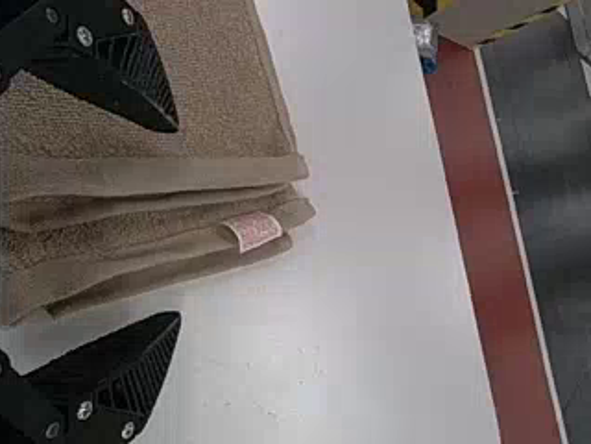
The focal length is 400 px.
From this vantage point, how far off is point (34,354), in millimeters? 179 millimeters.
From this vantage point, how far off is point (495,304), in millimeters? 2251 millimeters.
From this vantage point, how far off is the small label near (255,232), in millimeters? 236 millimeters.
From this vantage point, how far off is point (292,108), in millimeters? 288 millimeters.
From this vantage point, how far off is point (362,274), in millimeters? 307 millimeters.
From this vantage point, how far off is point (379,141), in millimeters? 346 millimeters.
